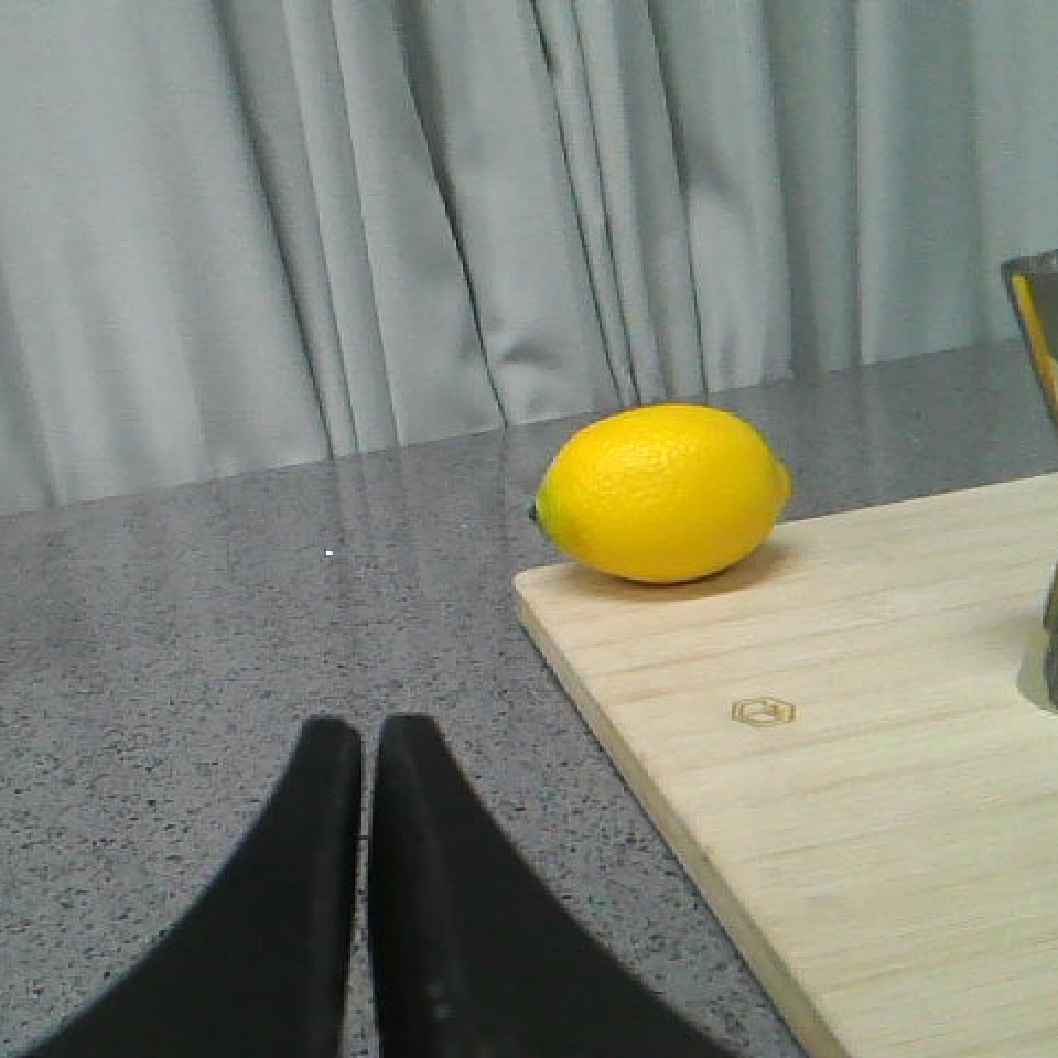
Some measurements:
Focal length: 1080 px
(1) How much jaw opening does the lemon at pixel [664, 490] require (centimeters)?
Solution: 9.0
